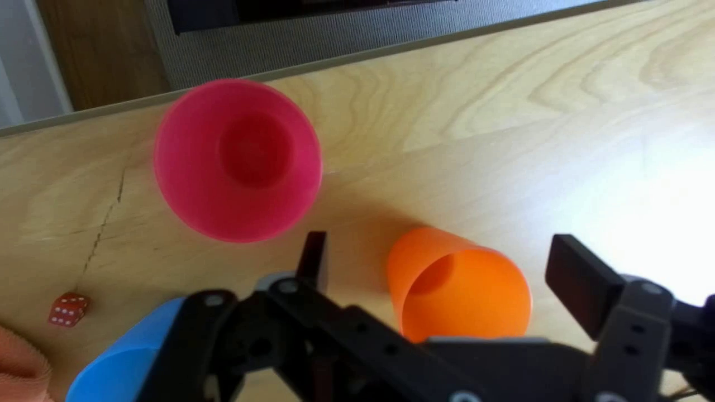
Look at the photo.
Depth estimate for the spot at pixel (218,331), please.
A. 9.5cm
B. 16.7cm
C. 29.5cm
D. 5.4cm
A
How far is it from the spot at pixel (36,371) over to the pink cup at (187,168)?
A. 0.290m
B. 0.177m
B
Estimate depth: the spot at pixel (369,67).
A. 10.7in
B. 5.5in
A
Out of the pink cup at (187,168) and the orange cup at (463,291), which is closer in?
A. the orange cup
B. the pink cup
B
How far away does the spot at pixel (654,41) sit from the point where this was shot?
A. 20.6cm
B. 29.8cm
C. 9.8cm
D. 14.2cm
B
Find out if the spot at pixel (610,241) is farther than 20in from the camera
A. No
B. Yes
A
